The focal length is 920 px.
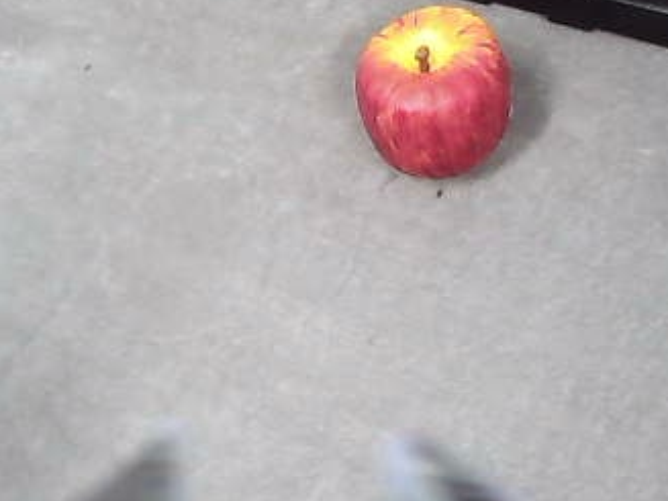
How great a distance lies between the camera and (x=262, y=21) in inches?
20.19

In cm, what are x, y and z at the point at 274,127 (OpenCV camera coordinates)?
(-3.1, -6.3, 47.5)

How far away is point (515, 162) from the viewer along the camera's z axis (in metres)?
0.448

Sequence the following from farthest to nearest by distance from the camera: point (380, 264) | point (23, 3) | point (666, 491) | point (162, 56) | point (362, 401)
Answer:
point (23, 3), point (162, 56), point (380, 264), point (362, 401), point (666, 491)

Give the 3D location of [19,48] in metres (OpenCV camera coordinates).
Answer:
(-0.181, -0.117, 0.528)

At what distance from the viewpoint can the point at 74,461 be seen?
401 millimetres

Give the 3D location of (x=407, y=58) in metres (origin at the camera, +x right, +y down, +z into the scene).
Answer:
(0.032, -0.084, 0.406)

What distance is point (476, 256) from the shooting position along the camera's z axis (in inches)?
16.76

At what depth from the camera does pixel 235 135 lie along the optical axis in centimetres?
47.6

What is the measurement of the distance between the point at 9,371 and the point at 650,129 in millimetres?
323

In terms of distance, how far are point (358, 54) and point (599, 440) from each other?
0.769 ft

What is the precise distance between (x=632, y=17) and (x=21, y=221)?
0.322 metres

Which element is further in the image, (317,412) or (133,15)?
(133,15)

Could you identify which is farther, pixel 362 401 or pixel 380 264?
pixel 380 264

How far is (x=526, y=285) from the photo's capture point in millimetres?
416

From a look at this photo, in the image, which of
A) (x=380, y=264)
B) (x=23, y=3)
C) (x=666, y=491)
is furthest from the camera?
(x=23, y=3)

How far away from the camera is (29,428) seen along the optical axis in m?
0.411

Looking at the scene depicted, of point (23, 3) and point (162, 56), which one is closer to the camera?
point (162, 56)

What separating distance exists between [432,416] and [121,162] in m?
0.210

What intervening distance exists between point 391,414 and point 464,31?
0.168 meters

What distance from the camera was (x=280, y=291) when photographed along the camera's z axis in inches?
16.88

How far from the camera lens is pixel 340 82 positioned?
0.485 m

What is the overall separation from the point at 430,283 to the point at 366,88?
92 millimetres
